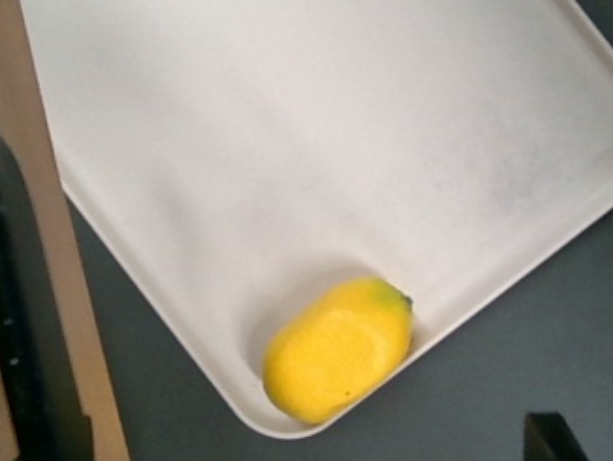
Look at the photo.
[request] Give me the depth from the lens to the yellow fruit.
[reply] around 341 mm
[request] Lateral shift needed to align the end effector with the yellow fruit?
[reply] 3 mm to the right
